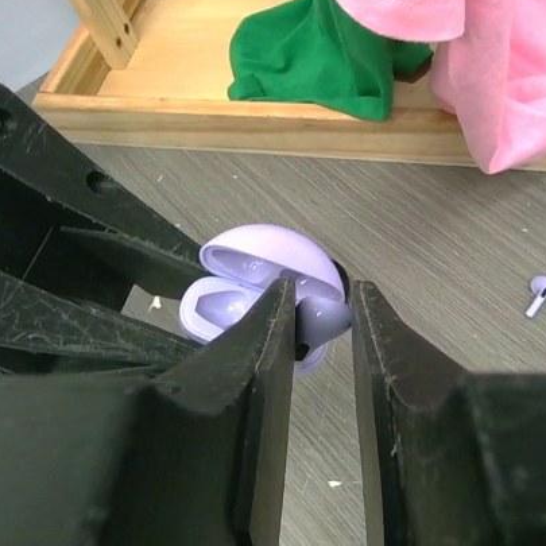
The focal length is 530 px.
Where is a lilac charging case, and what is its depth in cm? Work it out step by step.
Pixel: (247, 256)
Endpoints: (183, 297), (325, 253)
Span in pixels = √((325 - 183)² + (297 - 253)²) = 149 px
True span ≈ 4.7 cm
Depth = focal length × true span / span in pixels = 530 × 4.7 / 149 = 16.7 cm
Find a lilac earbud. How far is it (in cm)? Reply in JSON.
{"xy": [543, 286], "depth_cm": 37.2}
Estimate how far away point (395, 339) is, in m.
0.098
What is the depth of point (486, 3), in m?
0.242
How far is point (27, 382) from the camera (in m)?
0.034
